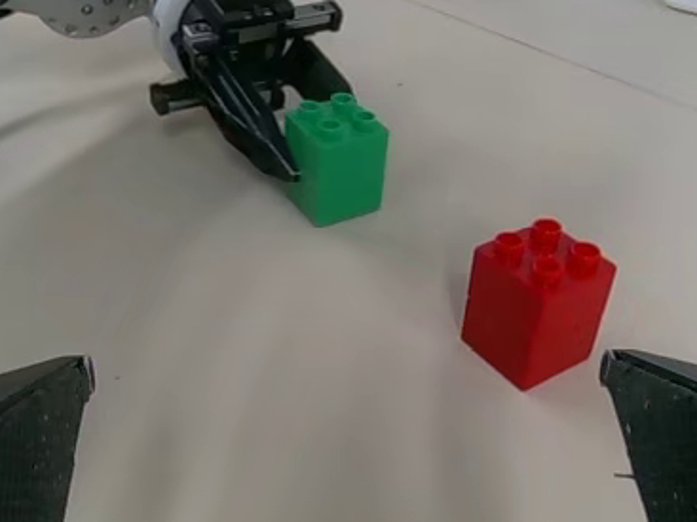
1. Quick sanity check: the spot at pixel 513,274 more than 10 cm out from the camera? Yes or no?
yes
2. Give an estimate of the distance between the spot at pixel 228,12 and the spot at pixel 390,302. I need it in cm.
15.6
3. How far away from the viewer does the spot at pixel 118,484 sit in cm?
20.6
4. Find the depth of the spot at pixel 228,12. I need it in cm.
33.7
